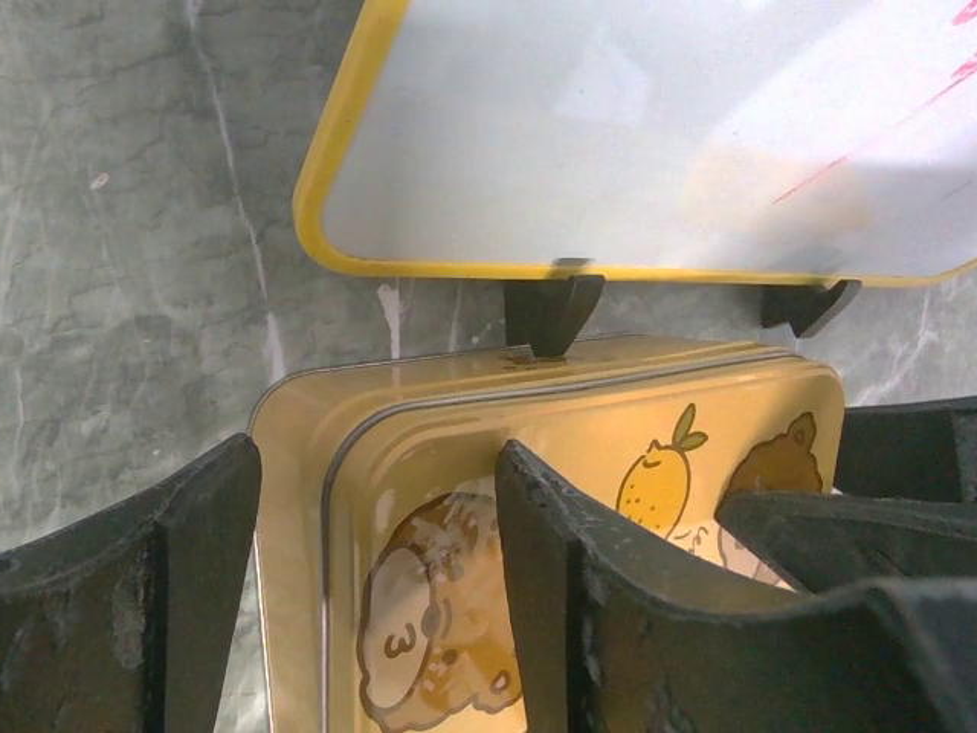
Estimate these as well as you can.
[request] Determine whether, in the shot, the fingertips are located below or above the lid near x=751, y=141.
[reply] below
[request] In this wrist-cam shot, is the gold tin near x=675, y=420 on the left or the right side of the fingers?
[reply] right
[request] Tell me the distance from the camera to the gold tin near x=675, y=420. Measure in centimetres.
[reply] 17.8 cm
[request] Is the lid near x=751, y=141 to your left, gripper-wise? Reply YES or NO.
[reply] NO
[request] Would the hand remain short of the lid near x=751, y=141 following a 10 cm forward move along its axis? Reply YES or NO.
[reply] NO
